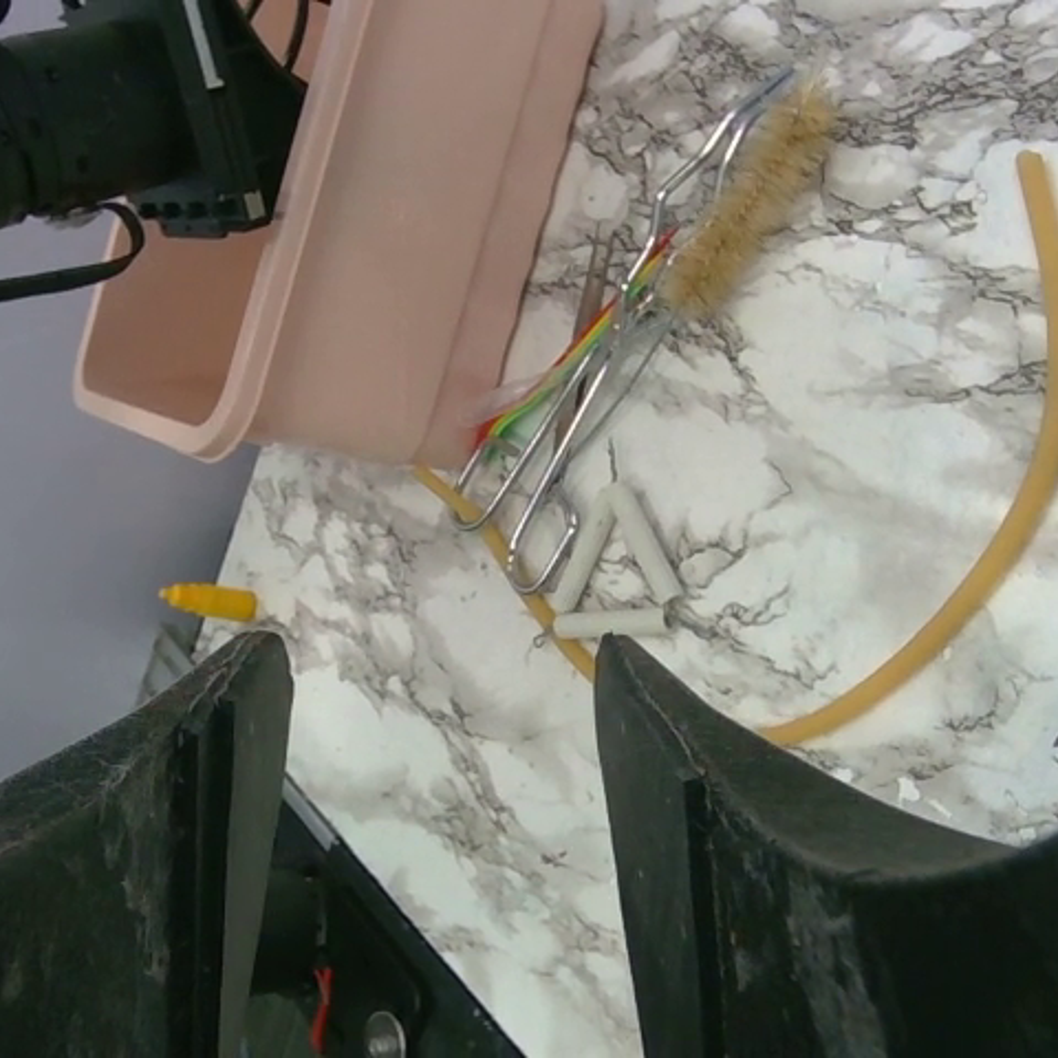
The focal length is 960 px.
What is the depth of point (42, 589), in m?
0.66
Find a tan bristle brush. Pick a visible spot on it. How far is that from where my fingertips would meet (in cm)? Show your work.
Where the fingertips would meet: at (438, 656), depth: about 14.9 cm
Tan bristle brush: at (787, 144), depth: about 36.1 cm
Forward = object depth - fingertip depth = 36.1 - 14.9 = 21.2 cm
Right of the fingertips: about 12.5 cm
Down from the fingertips: about -16.7 cm
Distance = sqrt(forward^2 + right^2 + down^2) = sqrt(21.2^2 + 12.5^2 + (-16.7)^2) = 29.7 cm
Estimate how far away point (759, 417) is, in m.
0.36
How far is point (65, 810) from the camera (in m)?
0.08
